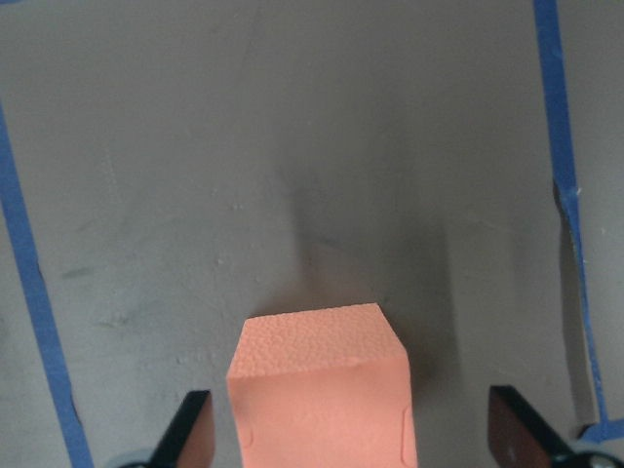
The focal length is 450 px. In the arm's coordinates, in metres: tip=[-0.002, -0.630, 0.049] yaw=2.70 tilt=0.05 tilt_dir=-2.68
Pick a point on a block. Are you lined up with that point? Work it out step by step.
Block: pixel (319, 390)
Spot straight below the gripper: (347, 397)
Offset right in the image ≈ -0.010 m
Offset up in the image ≈ 0.006 m
Image right, in the arm's axes = (cos(yaw), sin(yaw)) = (cos(2.70), sin(2.70)) = (-0.904, 0.427)
Image up, in the arm's axes = (-sin(yaw), cos(yaw)) = (-0.427, -0.904)
Move = offset right * image right + offset up * image up = -0.010 * (-0.904, 0.427) + 0.006 * (-0.427, -0.904) = (0.006, -0.010) m
Goal = tip + move = (-0.002, -0.630) + (0.006, -0.010) = (0.004, -0.640) m
Distance to move = sqrt(0.006^2 + (-0.010)^2) = 0.012 m
Lined up (within 0.02 m)? 0.012 < 0.02, so yes
